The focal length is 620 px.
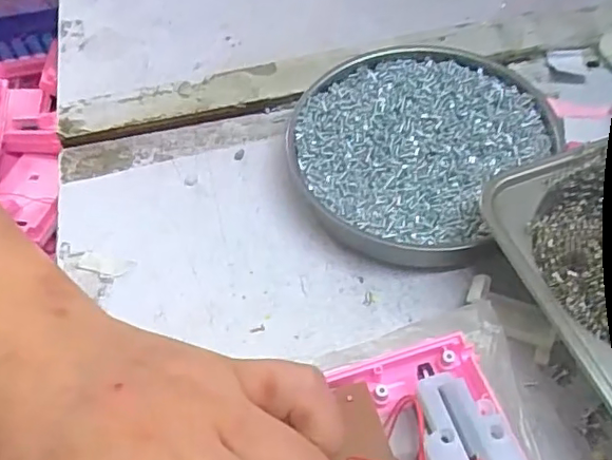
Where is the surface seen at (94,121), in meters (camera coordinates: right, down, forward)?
(-0.123, -0.063, 0.359)

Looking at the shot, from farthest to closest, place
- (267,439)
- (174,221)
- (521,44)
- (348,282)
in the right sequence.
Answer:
(521,44) > (174,221) > (348,282) > (267,439)

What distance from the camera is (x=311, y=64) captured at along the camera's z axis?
0.377m

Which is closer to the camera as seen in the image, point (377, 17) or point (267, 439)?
point (267, 439)

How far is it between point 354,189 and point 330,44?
0.125 m

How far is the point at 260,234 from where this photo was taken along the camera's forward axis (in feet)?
1.039

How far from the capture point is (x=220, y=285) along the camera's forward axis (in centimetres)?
30.1

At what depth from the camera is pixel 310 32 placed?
1.320 ft

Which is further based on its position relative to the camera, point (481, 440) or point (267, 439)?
point (481, 440)

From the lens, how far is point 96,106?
0.368 m

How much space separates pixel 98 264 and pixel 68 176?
0.218 feet

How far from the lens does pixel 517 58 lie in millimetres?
377

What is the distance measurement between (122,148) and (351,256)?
0.151 m

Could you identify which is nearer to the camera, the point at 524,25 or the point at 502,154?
the point at 502,154

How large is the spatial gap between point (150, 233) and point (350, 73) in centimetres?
14.3

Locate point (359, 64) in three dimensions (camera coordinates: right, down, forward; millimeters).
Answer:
(30, -94, 353)

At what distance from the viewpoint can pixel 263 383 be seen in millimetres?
185

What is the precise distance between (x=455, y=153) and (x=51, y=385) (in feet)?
0.733

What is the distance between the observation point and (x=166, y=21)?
0.416m

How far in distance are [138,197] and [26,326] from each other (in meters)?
0.151

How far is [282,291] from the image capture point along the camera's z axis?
0.299 m

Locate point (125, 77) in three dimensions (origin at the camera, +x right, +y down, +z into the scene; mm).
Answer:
(-111, -93, 379)

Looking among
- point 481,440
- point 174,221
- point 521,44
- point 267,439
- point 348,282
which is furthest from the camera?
point 521,44
